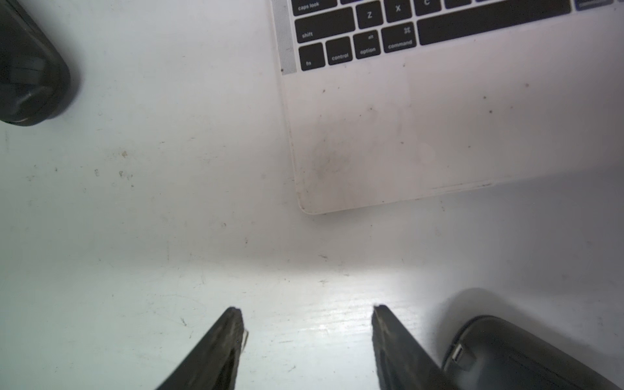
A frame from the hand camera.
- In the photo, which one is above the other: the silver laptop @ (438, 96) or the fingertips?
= the silver laptop @ (438, 96)
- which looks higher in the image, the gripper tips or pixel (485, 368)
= the gripper tips
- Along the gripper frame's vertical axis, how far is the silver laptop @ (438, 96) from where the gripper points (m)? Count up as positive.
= 0.076
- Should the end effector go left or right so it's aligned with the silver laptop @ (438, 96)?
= right
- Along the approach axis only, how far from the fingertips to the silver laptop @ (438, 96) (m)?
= 0.093
